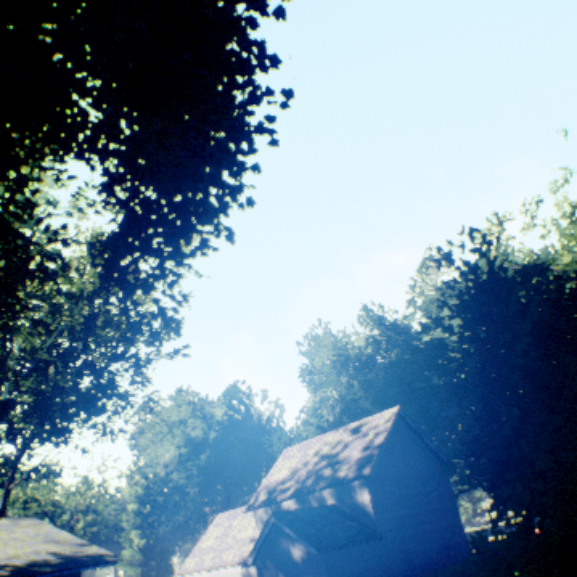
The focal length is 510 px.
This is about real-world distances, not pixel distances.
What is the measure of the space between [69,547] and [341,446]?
23.2 metres

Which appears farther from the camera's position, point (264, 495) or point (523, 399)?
point (264, 495)

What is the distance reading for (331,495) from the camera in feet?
100

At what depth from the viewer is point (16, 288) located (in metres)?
17.3

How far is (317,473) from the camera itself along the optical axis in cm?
3310

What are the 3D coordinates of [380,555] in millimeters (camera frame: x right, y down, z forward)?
(5184, 15016, 27096)

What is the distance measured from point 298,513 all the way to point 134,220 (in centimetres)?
2042

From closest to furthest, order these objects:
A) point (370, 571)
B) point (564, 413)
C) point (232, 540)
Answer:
point (564, 413), point (370, 571), point (232, 540)

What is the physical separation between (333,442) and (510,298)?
28565 mm

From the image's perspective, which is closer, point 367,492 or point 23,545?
point 23,545

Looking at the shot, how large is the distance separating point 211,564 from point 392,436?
17.5 meters

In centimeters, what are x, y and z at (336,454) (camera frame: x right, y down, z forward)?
(331, 1136, 3391)

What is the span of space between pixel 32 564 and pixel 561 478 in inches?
490

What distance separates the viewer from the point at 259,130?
434 inches

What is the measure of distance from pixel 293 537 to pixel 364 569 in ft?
13.8

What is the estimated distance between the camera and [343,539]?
1011 inches

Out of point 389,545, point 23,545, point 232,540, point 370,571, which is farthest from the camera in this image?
point 232,540

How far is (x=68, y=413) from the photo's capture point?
26600mm

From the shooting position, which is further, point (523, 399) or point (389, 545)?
point (389, 545)

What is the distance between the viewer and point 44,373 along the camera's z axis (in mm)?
27855

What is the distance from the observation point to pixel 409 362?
1092cm

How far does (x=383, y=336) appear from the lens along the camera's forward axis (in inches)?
3009

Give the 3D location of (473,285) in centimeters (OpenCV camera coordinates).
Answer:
(362, -2, 1019)
